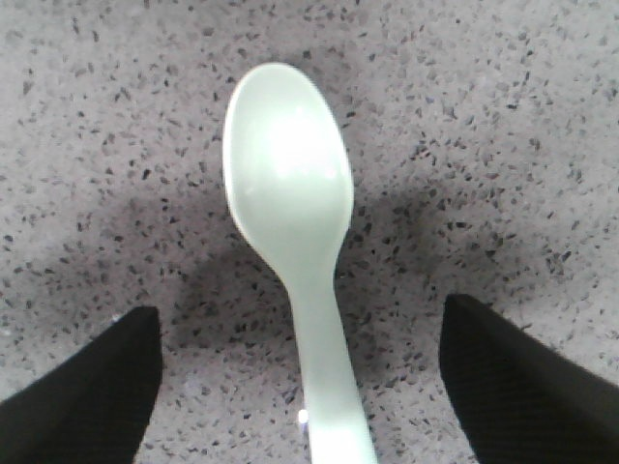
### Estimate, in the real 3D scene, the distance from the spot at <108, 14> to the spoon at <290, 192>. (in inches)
2.7 inches.

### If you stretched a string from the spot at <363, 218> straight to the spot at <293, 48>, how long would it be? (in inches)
2.1 inches.

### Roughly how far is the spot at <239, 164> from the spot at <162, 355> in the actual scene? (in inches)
2.0 inches.

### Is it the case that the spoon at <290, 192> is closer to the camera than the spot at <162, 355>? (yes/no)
No.

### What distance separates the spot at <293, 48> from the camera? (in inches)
5.3 inches.

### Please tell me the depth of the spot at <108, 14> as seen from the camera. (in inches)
5.1 inches.

